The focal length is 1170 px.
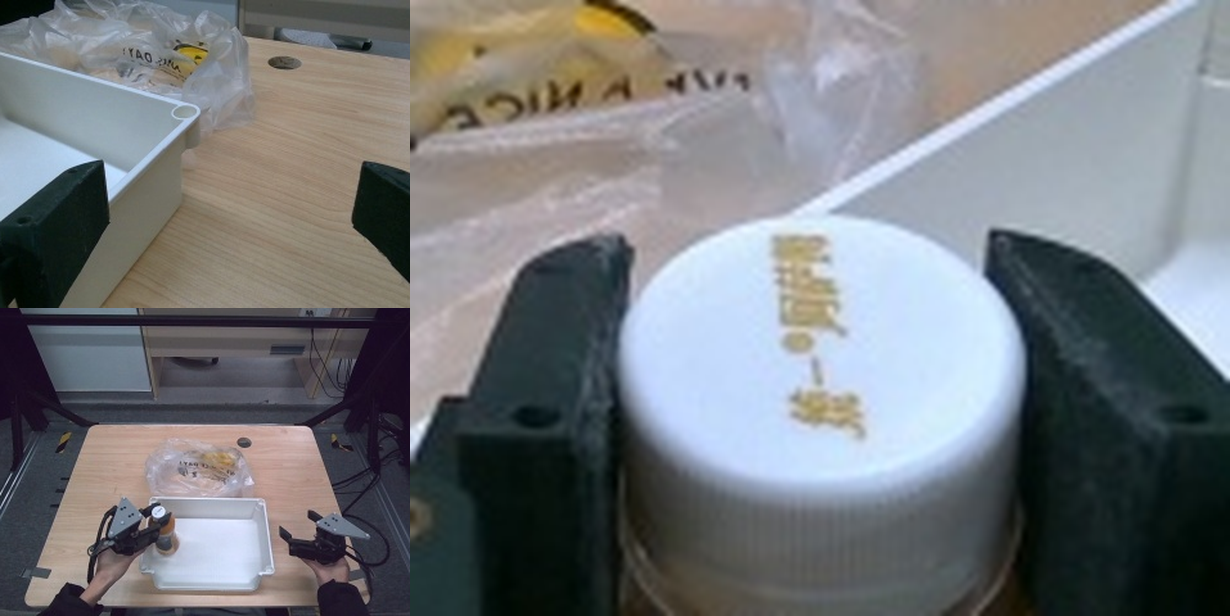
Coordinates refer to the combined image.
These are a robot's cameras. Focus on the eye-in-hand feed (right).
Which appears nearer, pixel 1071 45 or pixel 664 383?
pixel 664 383

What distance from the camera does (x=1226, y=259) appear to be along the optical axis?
0.35 meters

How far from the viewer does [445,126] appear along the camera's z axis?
354 millimetres

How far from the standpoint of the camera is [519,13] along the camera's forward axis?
1.148 feet

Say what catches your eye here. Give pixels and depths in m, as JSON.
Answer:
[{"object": "white cap", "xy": [825, 372], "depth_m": 0.086}]

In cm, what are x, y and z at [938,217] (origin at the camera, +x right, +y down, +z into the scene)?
(2.6, -2.1, 26.7)

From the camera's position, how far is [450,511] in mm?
68

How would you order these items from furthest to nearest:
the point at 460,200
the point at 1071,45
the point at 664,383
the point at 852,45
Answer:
the point at 852,45 → the point at 1071,45 → the point at 460,200 → the point at 664,383

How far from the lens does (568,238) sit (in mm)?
211

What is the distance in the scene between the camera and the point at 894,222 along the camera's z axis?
0.26 meters

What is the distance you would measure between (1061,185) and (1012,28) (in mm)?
62

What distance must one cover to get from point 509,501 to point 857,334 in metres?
0.03

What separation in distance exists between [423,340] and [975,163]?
0.13 m

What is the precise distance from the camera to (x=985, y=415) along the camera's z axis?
0.273ft

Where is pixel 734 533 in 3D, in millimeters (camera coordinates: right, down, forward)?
(-6, 15, 80)

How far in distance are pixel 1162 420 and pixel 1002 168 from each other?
8.13 inches

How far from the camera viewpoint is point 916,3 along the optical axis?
35.1cm
